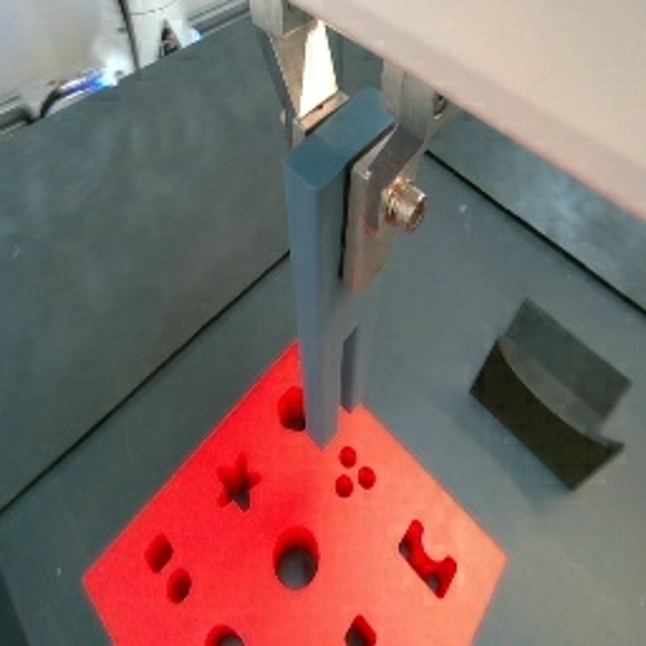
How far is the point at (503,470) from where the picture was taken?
15.5 inches

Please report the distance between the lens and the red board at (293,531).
12.6 inches

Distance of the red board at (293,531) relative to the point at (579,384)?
13.0 inches

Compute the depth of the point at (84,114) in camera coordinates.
14.1 inches

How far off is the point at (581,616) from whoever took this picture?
13.2 inches

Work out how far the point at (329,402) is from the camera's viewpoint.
8.1 inches

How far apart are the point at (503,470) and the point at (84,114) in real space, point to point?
18.7 inches

